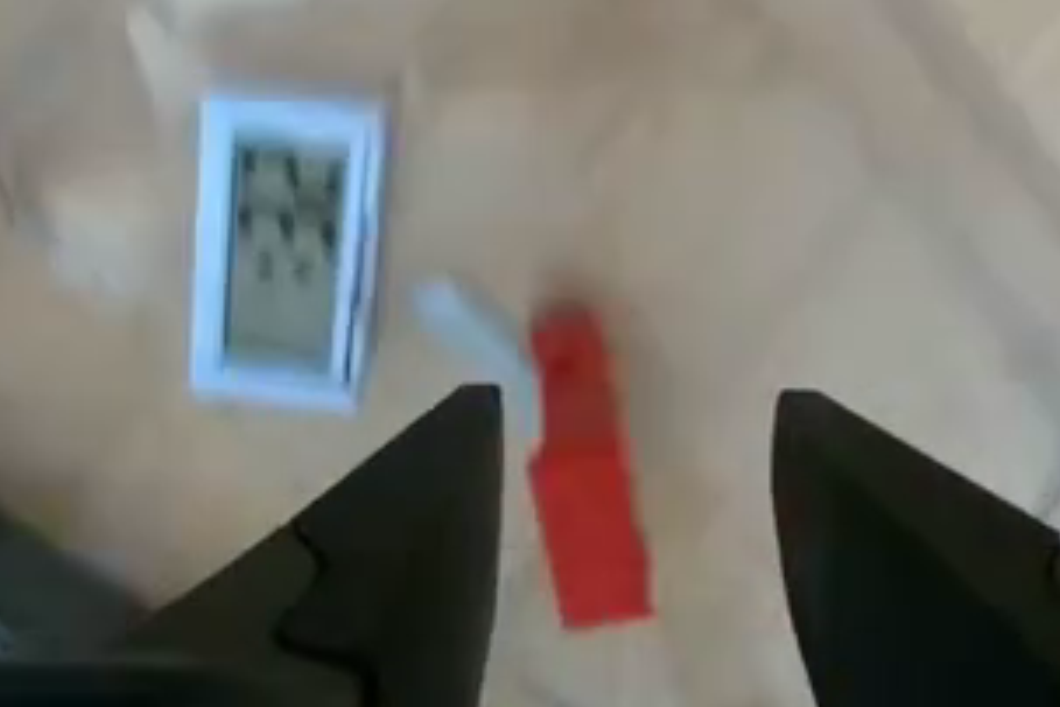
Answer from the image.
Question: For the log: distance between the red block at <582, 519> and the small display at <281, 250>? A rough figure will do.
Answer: 8 cm

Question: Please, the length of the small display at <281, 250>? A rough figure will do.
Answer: 6 cm

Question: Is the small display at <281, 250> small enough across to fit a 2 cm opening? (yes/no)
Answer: no

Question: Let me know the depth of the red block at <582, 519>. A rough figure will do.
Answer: 19 cm

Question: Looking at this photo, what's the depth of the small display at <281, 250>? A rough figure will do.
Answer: 22 cm

